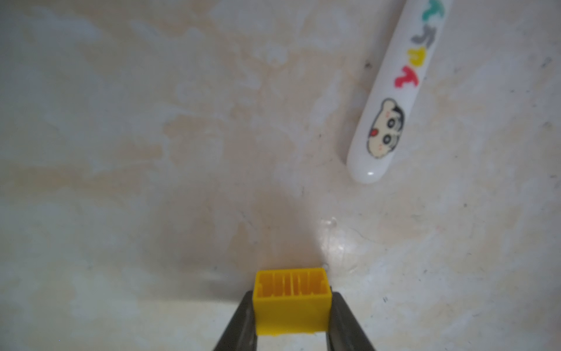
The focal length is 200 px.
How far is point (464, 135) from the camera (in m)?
0.079
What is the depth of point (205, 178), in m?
0.071
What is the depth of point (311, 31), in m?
0.060
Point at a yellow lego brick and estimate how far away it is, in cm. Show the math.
Location: (291, 293)
Endpoints: (253, 303), (331, 299)
Span in pixels = sqrt((331 - 253)^2 + (303 - 299)^2) = 78 px
True span: about 3.2 cm
Distance = focal length * true span / span in pixels = 200 * 3.2 / 78 = 8.2 cm
